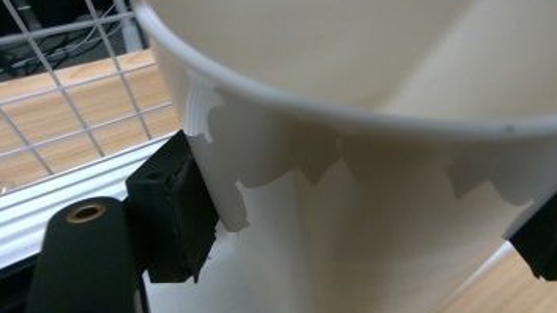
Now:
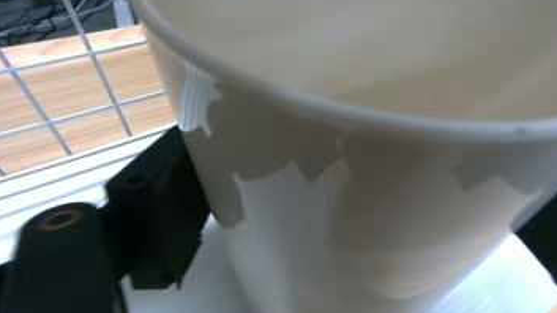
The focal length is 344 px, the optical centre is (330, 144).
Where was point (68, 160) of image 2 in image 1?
[102, 160]
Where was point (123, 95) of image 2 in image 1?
[145, 106]
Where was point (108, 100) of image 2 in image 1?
[133, 110]
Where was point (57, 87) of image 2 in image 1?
[86, 104]
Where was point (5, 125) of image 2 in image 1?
[46, 137]
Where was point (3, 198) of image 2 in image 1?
[54, 191]
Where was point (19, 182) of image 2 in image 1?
[65, 179]
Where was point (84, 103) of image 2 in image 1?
[110, 116]
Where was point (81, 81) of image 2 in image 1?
[106, 98]
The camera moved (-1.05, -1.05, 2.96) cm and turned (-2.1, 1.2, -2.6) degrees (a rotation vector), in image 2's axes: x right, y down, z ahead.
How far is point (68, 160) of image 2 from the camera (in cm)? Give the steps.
In image 1: (102, 160)
Lens distortion: small
Corrected for the turn = (102, 160) rotated by (2.1, -1.2, 2.6) degrees = (91, 137)
Shift in x = 91 - 68 = 23 px
Pixels from centre = 91 - 330 = -239 px
Depth = (focal length * move right - pixels from centre * move ahead) / shift = (344 * (-1.05) - (-239) * 2.96) / 23 = (-361.2 - (-707.44)) / 23 = 346.24 / 23 = 15.1 cm
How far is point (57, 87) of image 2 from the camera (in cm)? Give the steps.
In image 1: (86, 104)
Lens distortion: small
Corrected for the turn = (86, 104) rotated by (2.1, -1.2, 2.6) degrees = (76, 79)
Shift in x = 76 - 57 = 19 px
Pixels from centre = 76 - 330 = -254 px
Depth = (focal length * move right - pixels from centre * move ahead) / shift = (344 * (-1.05) - (-254) * 2.96) / 19 = (-361.2 - (-751.84)) / 19 = 390.64 / 19 = 20.6 cm
